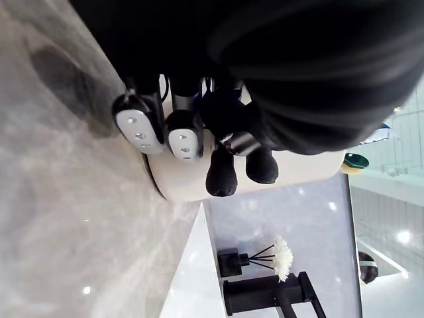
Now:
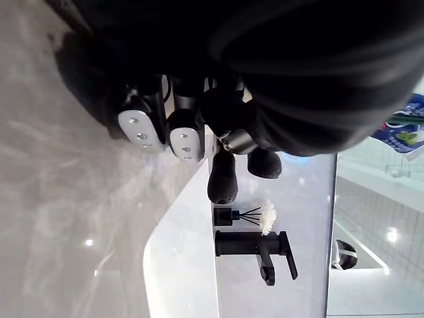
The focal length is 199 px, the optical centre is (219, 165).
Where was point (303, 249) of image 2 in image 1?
[327, 286]
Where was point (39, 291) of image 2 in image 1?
out of view
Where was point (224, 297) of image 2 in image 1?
out of view
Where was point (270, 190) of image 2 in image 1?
[279, 223]
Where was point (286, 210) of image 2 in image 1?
[301, 243]
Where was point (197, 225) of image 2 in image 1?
[200, 292]
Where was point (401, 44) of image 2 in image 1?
on the gripper
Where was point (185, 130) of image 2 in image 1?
moved
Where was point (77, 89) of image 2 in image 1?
on the gripper
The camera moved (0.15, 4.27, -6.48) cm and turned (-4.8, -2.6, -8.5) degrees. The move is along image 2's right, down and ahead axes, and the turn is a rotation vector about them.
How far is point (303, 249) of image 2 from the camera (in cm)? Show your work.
In image 1: (327, 286)
Lens distortion: small
Corrected for the turn = (327, 286) rotated by (4.8, 2.6, 8.5) degrees = (316, 281)
Disparity in y = 281 − 249 = 32 px
Pixels from centre = 281 − 165 = 116 px
Depth = (focal length × move down − pixels from centre × move ahead) ÷ disparity = (199 × 4.27 − 116 × (-6.48)) ÷ 32 = (849.73 − (-751.68)) ÷ 32 = 1601.41 ÷ 32 = 50.0 cm
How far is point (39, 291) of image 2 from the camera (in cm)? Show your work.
In image 1: out of view, so can't triangulate
Depth ≈ 5.1 cm
